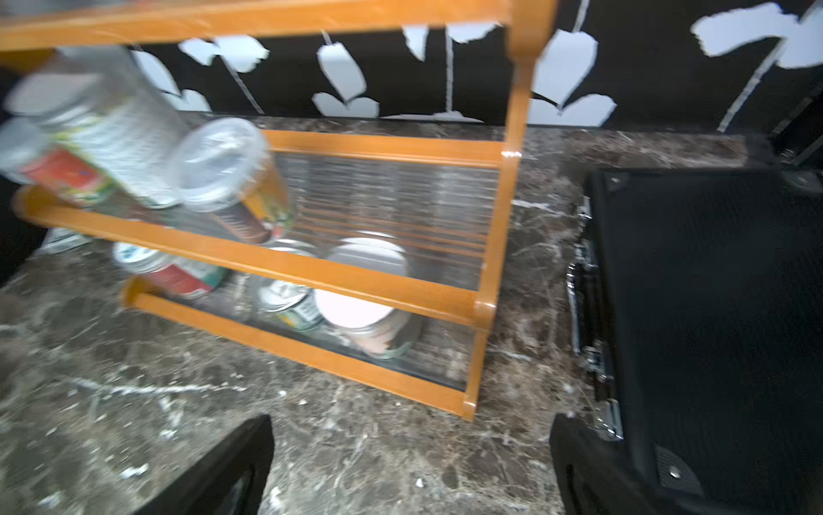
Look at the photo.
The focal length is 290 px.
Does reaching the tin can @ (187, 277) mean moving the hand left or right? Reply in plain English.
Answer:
The side of the gripper that the tin can @ (187, 277) is on is the left.
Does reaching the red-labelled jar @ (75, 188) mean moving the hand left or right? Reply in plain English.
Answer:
The side of the gripper that the red-labelled jar @ (75, 188) is on is the left.
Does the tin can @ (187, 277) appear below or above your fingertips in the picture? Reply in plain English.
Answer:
In the picture, the tin can @ (187, 277) is above the fingertips.
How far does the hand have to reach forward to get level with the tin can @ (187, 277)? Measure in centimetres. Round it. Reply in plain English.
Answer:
Looking down the gripper's axis, the fingertips are behind the tin can @ (187, 277) by 26cm.
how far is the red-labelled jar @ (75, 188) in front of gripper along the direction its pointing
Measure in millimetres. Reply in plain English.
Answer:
Looking down the gripper's axis, the fingertips are behind the red-labelled jar @ (75, 188) by 222mm.
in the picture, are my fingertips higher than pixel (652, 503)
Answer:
Yes.
